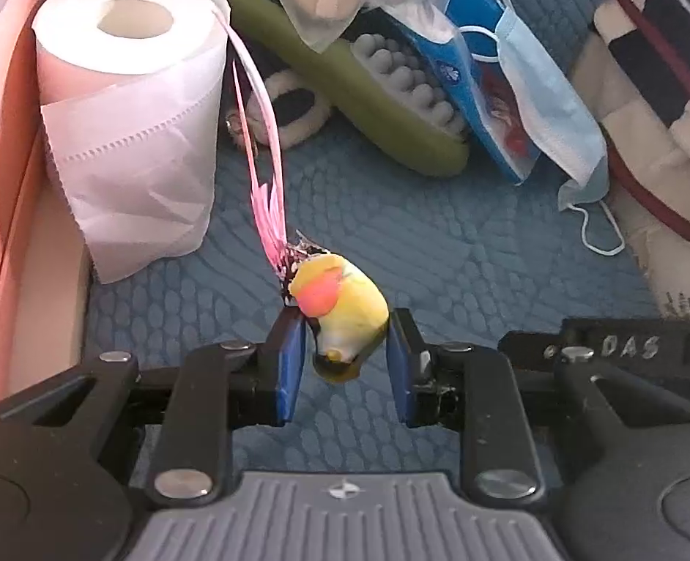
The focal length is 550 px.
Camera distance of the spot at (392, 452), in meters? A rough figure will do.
0.25
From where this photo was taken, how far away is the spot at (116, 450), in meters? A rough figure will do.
0.08
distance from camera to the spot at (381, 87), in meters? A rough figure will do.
0.31
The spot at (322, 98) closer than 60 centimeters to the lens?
yes
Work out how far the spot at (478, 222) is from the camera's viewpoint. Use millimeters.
350
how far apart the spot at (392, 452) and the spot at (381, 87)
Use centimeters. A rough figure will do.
20
